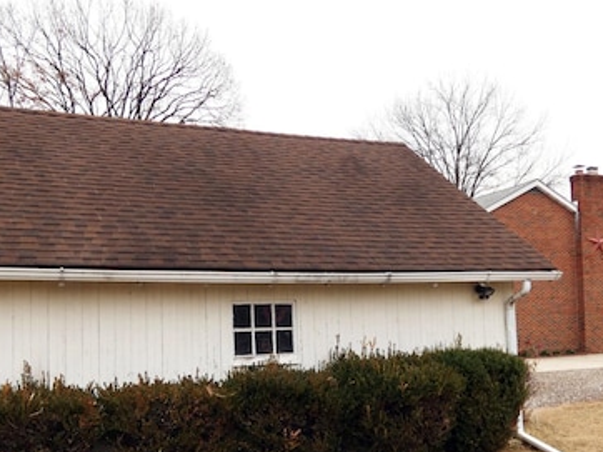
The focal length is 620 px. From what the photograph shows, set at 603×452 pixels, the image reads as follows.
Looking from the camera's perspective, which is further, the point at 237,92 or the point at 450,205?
the point at 237,92

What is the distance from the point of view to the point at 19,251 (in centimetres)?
643

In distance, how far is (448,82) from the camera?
34528mm

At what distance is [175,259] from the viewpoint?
690 centimetres

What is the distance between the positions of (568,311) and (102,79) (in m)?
21.7

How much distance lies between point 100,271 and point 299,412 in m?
2.49

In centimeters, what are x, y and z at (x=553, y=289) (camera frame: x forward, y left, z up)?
(2102, -864, -217)

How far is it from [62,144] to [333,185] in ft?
13.0

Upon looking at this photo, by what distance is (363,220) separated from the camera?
29.0 feet

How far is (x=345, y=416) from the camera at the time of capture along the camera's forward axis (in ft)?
21.5

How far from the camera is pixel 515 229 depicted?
20772mm

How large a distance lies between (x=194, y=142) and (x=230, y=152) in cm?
61

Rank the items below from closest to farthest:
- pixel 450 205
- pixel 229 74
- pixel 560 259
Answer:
pixel 450 205 < pixel 560 259 < pixel 229 74

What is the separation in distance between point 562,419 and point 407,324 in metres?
3.90

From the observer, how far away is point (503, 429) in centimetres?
724

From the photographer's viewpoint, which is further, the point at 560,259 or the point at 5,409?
the point at 560,259

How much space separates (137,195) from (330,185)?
306cm

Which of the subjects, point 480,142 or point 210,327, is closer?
point 210,327

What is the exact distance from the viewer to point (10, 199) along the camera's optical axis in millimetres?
7354

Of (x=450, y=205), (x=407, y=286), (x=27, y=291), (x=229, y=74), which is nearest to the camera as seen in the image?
(x=27, y=291)

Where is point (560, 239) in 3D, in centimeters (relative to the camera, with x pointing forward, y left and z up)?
(2130, -892, -47)

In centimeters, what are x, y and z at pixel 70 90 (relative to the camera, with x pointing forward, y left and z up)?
(2796, 994, 574)

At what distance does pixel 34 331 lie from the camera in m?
6.46
